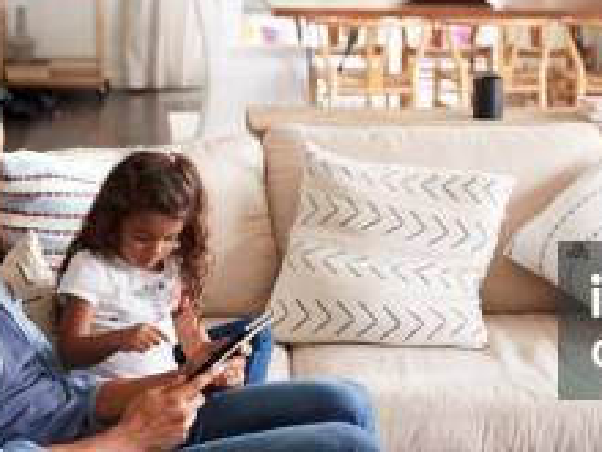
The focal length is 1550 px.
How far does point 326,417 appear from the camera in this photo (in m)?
2.46

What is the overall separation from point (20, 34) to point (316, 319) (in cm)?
599

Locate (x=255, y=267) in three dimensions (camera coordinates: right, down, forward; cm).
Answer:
(-10, 9, 340)

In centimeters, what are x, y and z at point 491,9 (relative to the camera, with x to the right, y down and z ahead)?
(80, -91, 649)

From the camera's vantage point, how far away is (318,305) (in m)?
3.19

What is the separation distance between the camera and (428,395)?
9.48 ft

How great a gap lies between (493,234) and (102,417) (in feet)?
3.97

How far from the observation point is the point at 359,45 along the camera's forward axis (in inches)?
304

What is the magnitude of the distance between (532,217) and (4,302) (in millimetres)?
1573

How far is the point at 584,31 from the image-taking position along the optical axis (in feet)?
24.8

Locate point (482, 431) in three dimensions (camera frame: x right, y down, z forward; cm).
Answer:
(33, 37, 283)

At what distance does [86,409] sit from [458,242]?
1.15 m

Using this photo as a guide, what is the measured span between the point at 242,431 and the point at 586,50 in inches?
214

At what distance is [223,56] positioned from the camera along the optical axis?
261 inches

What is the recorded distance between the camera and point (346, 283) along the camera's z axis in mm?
3197

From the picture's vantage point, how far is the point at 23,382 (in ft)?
7.47

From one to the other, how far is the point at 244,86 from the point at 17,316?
4.49 m

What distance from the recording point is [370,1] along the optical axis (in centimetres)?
668
